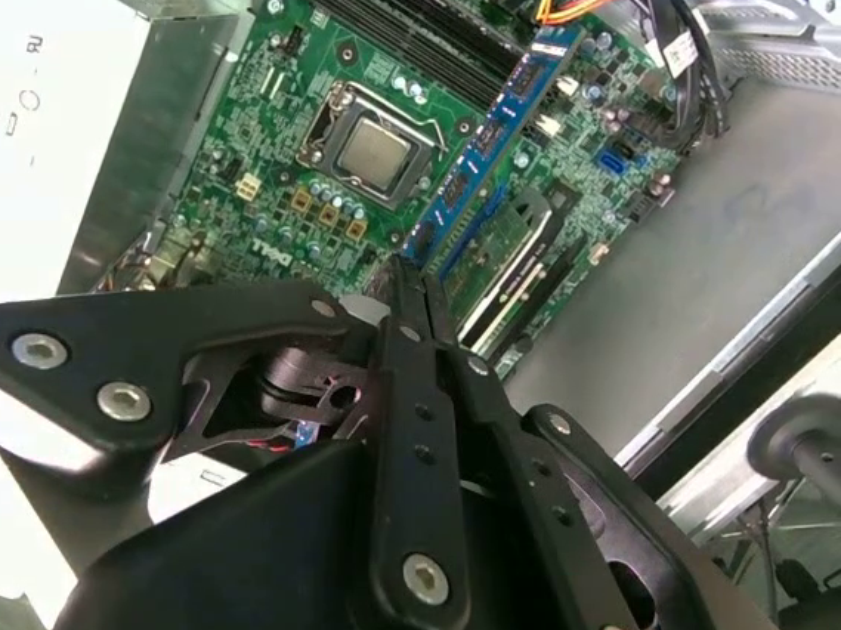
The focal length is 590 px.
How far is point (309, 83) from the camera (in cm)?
31.7
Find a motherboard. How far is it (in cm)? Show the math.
Pixel: (365, 87)
Edge pixels: (211, 118), (646, 215)
Apparent span = sqrt((646 - 211)^2 + (215 - 118)^2) = 446 px
Actual span ≈ 25.8 cm
Depth = focal length * actual span / apparent span = 590 * 25.8 / 446 = 34.1 cm
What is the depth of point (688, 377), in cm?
25.8
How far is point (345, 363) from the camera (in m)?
0.123
